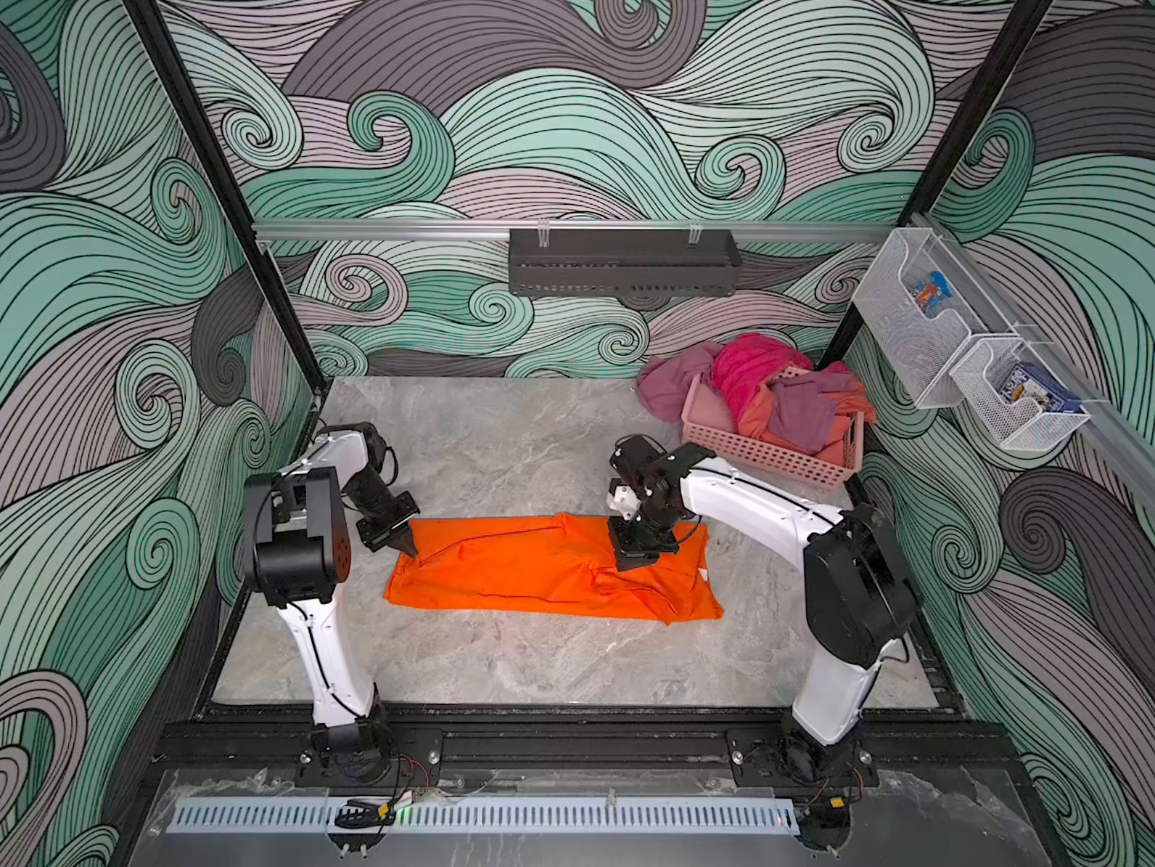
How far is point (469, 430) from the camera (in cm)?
115.1
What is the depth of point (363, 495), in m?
0.82
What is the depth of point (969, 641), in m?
0.84
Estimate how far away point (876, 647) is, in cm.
48.3
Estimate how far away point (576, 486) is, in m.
1.06
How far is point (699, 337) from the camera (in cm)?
119.6
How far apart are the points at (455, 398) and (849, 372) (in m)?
0.86
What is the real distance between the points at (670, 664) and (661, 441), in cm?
46.1
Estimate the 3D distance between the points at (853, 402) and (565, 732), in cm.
83.6
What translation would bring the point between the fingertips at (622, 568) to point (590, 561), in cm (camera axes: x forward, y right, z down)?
5.7, -4.6, 0.3
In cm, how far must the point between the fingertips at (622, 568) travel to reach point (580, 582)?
8.7
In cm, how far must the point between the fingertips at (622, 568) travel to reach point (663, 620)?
10.5
